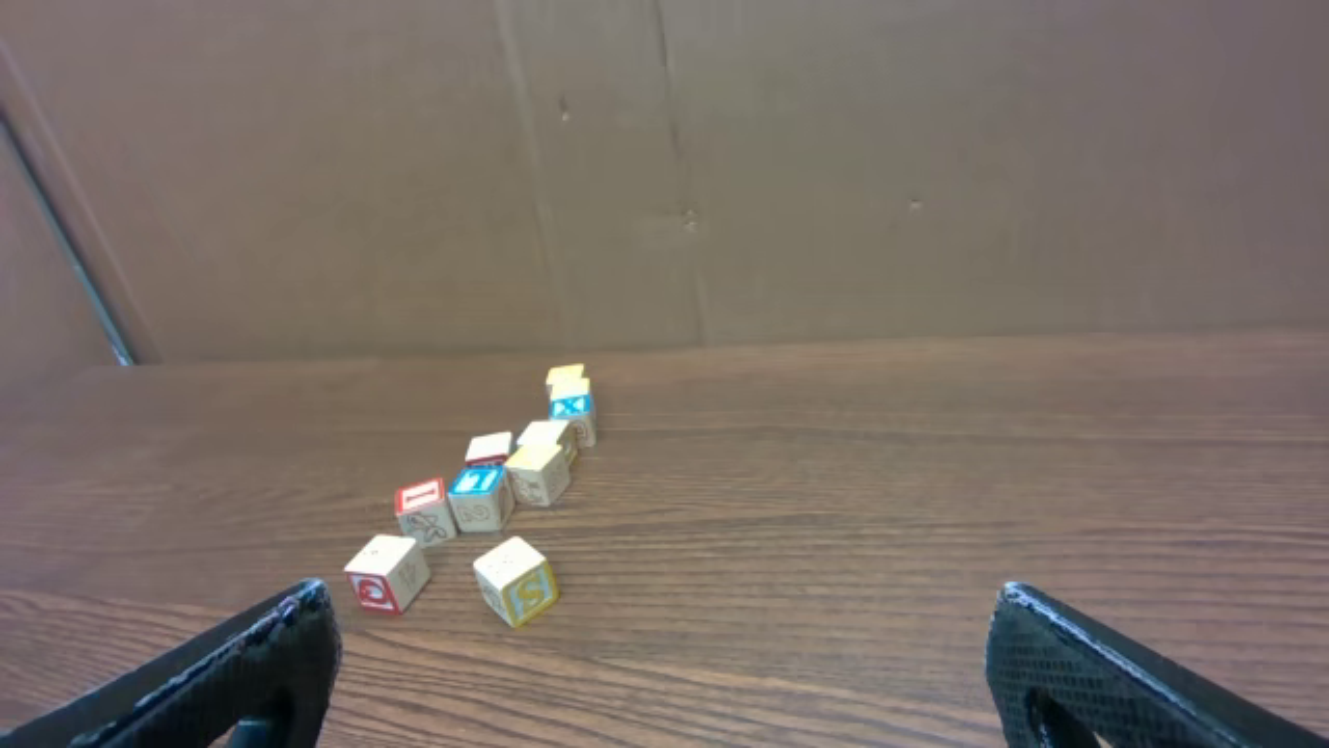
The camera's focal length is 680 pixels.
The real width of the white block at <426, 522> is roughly 0.03m.
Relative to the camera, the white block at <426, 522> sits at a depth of 0.42m.
